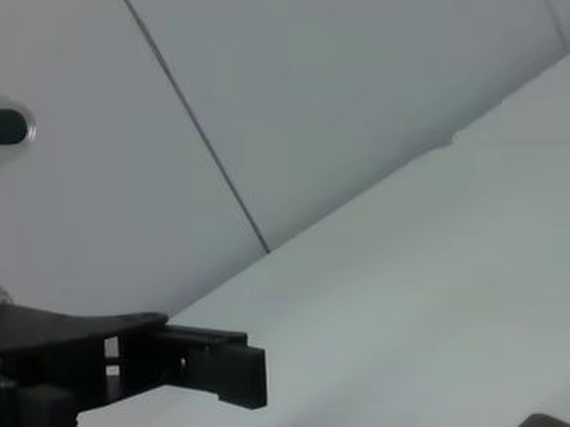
Need depth of the point at (259,167) from the camera. Give it in cm. Reply in plain English. Approximately 90.8 cm.
How long would a straight line from the point at (272,99) to the point at (368,314) be? Give it in cm. Reply in plain English. About 31.7 cm apart.
Seen from the camera, which is farther off, the point at (255,419) or the point at (44,65)? Reply in plain English. Probably the point at (44,65).
Tell me how far into the scene the point at (272,99) sits, measured from the camera. Give it in cm. Reply in plain English. 90.7 cm, roughly.
Where along the depth axis is the point at (237,227), counting from the camera? Give it in cm. Reply in plain English. About 90.5 cm from the camera.
Tell me the distance from the camera to the point at (470,230). Give it in cm. Reply in plain English. Maybe 69.8 cm.
